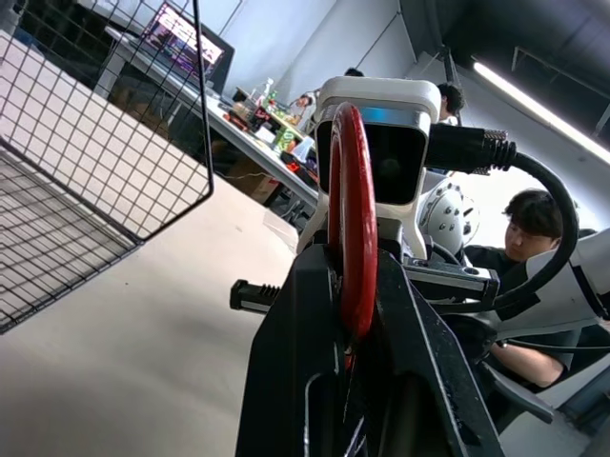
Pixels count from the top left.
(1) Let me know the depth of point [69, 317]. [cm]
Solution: about 20.0 centimetres
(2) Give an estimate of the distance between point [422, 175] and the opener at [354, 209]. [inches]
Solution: about 3.5 inches
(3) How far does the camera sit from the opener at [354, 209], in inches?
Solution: about 2.5 inches
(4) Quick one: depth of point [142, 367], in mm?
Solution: about 205 millimetres
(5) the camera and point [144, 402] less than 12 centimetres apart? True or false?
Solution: false
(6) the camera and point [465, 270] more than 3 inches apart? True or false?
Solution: true
